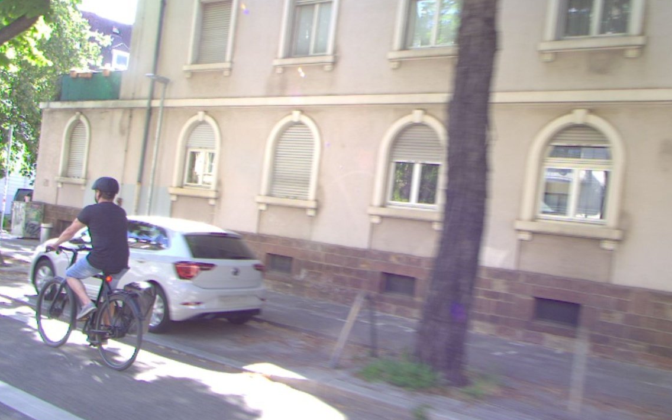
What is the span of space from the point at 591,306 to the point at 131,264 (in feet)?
22.7

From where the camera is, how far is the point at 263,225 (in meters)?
13.4

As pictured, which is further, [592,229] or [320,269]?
[320,269]

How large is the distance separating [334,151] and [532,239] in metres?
4.60

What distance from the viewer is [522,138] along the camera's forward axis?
1004 centimetres

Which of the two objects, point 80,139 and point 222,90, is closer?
point 222,90

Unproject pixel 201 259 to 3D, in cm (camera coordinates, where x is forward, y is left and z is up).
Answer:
(782, 176, -63)

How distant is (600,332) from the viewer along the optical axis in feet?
29.1

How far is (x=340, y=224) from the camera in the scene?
12.1 meters

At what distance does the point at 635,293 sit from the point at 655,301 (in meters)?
0.32

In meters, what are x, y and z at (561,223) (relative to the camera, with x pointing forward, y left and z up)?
(9.67, -3.84, -0.22)

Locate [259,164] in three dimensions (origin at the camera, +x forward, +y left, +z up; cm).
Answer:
(1365, 173, 100)

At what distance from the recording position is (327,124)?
1260 cm

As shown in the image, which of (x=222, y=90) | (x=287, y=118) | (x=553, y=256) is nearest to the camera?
(x=553, y=256)

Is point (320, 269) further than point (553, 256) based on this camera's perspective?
Yes

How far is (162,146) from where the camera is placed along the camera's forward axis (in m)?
15.7

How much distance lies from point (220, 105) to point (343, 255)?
201 inches

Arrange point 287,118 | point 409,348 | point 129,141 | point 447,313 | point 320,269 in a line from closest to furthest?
1. point 447,313
2. point 409,348
3. point 320,269
4. point 287,118
5. point 129,141

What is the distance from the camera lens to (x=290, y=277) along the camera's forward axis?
1285 centimetres

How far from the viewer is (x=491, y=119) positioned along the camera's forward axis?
241 inches

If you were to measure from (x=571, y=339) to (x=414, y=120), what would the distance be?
485 cm

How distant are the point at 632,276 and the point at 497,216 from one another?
96.0 inches

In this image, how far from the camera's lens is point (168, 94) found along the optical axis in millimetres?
15736
